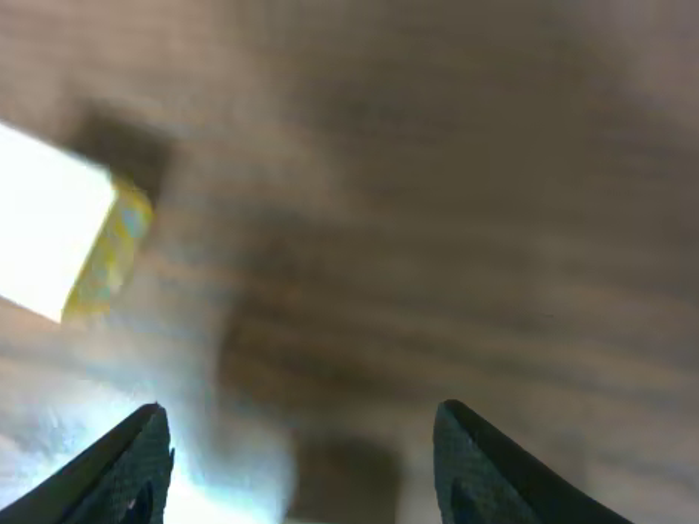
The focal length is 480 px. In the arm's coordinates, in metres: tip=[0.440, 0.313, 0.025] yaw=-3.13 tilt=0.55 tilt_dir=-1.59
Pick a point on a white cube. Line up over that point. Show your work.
White cube: pixel (14, 215)
Going straight down, the gripper lands at: (293, 411)
Gap right in the image ≈ -0.058 m
Gap up in the image ≈ 0.045 m
Image right, in the arm's axes = (cos(yaw), sin(yaw)) = (cos(-3.13), sin(-3.13)) = (-1.000, -0.012)
Image up, in the arm's axes = (-sin(yaw), cos(yaw)) = (0.012, -1.000)
Move = gap right × image right + gap up × image up = -0.058 × (-1.000, -0.012) + 0.045 × (0.012, -1.000) = (0.059, -0.044) m
Target = tip + move = (0.440, 0.313) + (0.059, -0.044) = (0.499, 0.269) m
Distance to move = √(0.059² + (-0.044)²) = 0.074 m
Lined up before the move (within 0.02 m)? 0.074 ≥ 0.02, so no
